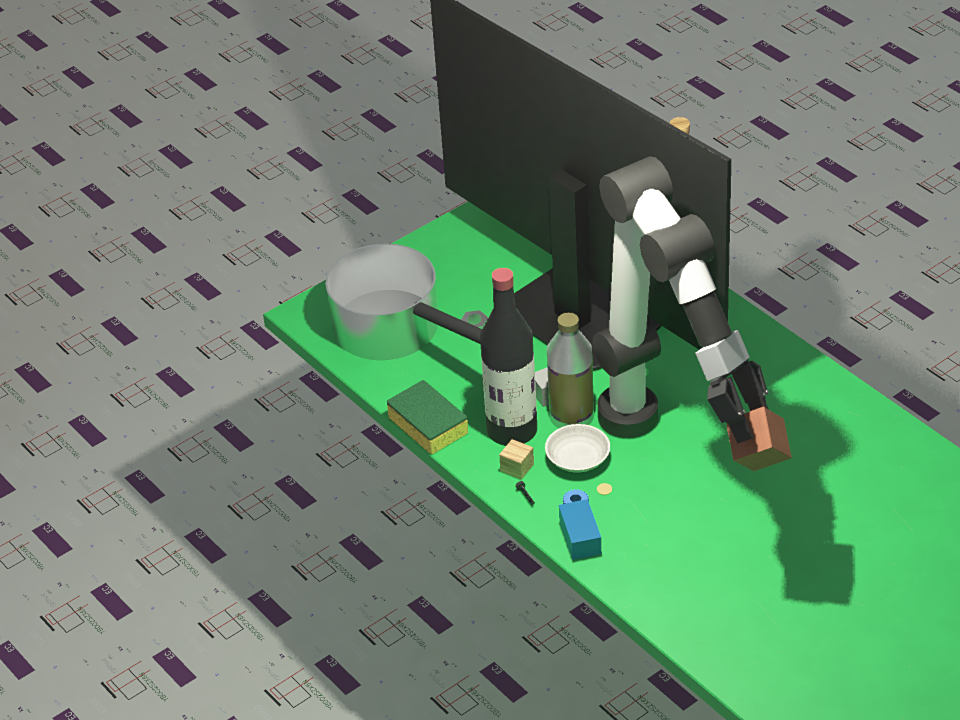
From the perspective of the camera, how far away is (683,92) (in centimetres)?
523.2

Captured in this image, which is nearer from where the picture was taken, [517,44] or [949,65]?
[517,44]

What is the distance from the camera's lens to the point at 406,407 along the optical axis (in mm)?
3483

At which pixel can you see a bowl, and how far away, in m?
(577, 447), 3.446 m

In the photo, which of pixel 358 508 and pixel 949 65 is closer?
pixel 358 508

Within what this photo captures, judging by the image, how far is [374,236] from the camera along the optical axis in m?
4.918

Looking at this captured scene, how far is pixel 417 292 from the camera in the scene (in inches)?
146.15

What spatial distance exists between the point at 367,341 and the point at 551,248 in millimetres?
319

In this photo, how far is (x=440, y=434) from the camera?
11.295ft

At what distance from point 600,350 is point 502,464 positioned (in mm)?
219

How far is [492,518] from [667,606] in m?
0.314

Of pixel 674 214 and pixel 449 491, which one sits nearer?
pixel 674 214

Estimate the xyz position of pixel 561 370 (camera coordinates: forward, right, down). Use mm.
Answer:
(3398, 118, 15)

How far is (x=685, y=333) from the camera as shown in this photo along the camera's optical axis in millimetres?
3459

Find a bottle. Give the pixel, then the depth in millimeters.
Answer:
(508, 367), 3354 millimeters

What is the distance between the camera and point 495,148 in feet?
11.813

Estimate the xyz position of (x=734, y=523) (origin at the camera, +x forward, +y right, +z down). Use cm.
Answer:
(332.2, 36.1, 23.2)

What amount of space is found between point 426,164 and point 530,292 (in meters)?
1.440

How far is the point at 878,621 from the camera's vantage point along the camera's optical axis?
124.95 inches
